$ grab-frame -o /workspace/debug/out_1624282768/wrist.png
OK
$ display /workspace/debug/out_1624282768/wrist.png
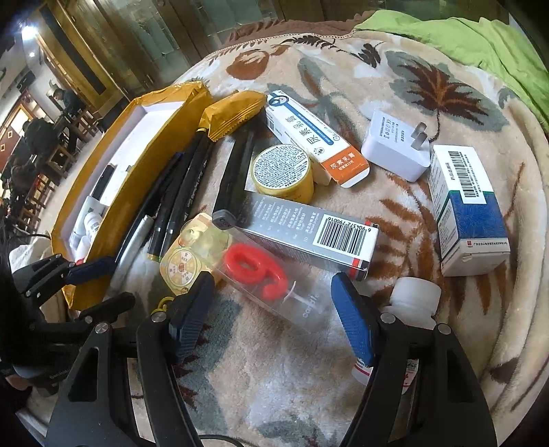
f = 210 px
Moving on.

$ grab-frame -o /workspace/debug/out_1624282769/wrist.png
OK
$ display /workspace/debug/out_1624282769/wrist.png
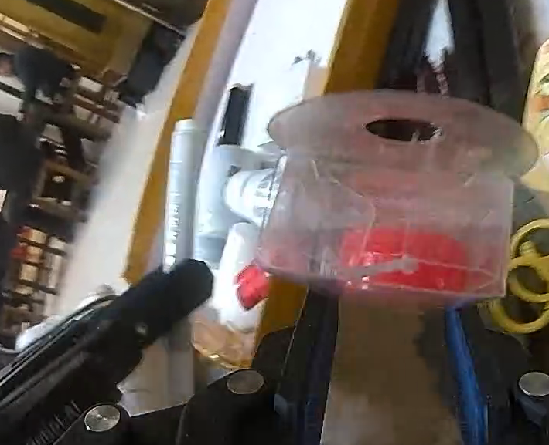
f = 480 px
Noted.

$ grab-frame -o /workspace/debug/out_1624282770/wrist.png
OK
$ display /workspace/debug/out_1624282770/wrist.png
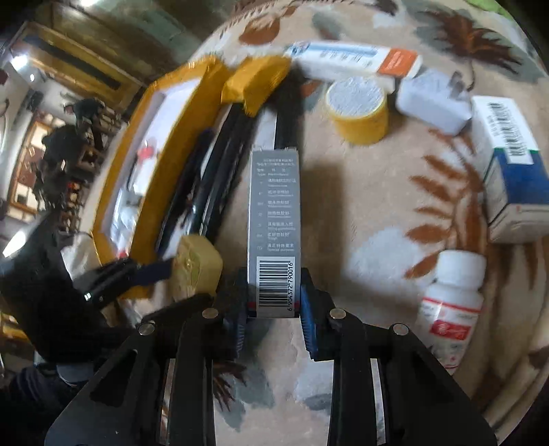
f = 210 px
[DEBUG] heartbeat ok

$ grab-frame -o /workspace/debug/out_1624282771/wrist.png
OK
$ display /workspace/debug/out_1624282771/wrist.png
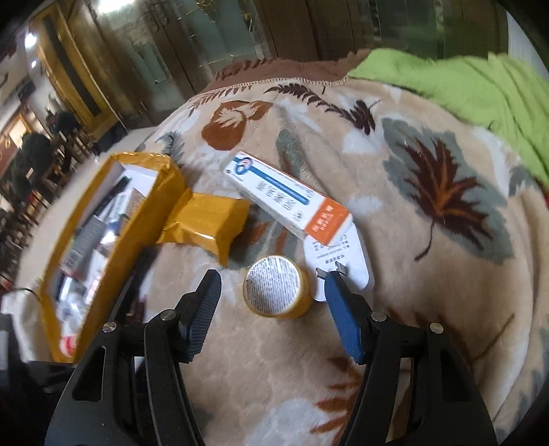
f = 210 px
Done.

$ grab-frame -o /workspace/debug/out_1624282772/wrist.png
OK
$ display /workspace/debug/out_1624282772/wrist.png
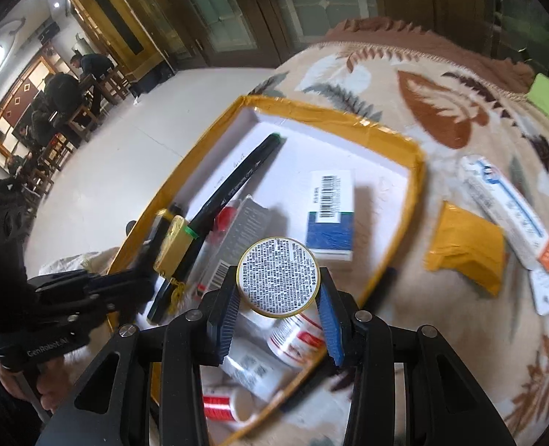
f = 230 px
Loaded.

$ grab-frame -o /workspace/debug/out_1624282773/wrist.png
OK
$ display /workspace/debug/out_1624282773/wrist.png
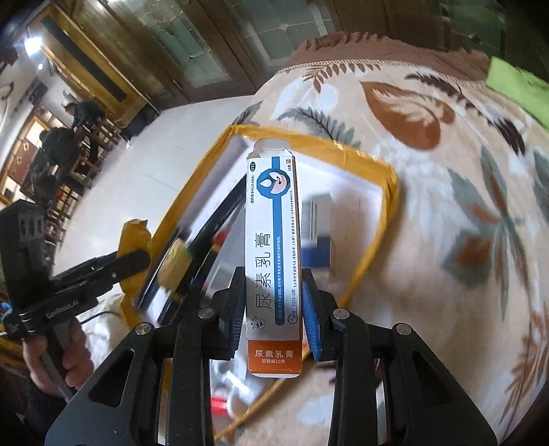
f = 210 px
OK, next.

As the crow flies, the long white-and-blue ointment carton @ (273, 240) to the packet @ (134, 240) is 0.131 metres.
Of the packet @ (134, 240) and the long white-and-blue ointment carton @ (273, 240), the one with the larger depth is the packet.
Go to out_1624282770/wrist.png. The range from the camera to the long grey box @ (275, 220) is 0.109 metres.
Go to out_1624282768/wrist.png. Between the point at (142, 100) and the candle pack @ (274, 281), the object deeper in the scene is the point at (142, 100).
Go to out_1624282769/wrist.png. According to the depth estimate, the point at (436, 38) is 0.212 metres from the camera.
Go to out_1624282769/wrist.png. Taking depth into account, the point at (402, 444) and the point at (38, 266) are 4.317 metres apart.
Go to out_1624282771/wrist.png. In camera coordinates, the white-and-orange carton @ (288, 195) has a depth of 0.157 metres.
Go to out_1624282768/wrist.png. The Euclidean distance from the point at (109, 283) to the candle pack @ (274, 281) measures 0.182 metres.
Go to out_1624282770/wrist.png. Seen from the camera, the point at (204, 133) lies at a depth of 0.202 metres.
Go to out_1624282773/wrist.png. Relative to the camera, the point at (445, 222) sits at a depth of 0.153 metres.
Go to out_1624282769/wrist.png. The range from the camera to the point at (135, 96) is 2.855 metres.
